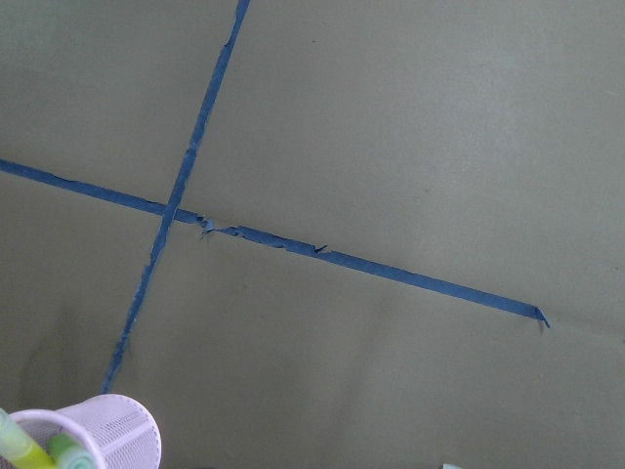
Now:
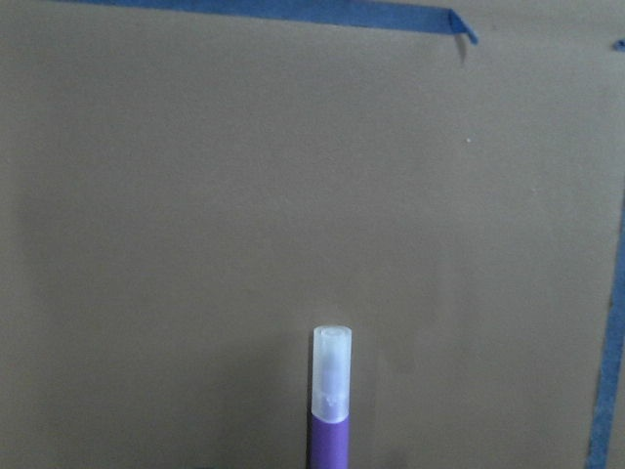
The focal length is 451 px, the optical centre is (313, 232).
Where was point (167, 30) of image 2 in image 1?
[396, 291]
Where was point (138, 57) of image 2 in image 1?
[380, 300]
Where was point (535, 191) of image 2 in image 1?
[578, 412]
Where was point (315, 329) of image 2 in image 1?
[444, 464]
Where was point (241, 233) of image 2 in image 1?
[412, 398]
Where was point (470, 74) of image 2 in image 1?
[544, 341]
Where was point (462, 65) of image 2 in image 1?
[540, 336]
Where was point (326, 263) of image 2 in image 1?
[455, 426]
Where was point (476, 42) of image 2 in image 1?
[549, 326]
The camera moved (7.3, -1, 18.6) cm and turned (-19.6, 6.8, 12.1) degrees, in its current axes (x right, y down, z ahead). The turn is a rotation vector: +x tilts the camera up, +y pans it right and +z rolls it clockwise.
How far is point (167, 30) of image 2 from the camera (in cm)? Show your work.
Match in image 1: (396, 291)
Lens distortion: small
Corrected for the turn = (396, 291) rotated by (19.6, -6.8, -12.1) degrees = (337, 123)
Shift in x = 337 - 167 = 170 px
Pixels from centre = 337 - 313 = 24 px
Depth = (focal length * move right - pixels from centre * move ahead) / shift = (451 * 7.3 - 24 * 18.6) / 170 = (3292.3 - 446.4) / 170 = 2845.9 / 170 = 16.7 cm
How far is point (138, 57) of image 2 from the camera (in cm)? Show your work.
Match in image 1: (380, 300)
Lens distortion: small
Corrected for the turn = (380, 300) rotated by (19.6, -6.8, -12.1) degrees = (323, 135)
Shift in x = 323 - 138 = 185 px
Pixels from centre = 323 - 313 = 10 px
Depth = (focal length * move right - pixels from centre * move ahead) / shift = (451 * 7.3 - 10 * 18.6) / 185 = (3292.3 - 186) / 185 = 3106.3 / 185 = 16.8 cm
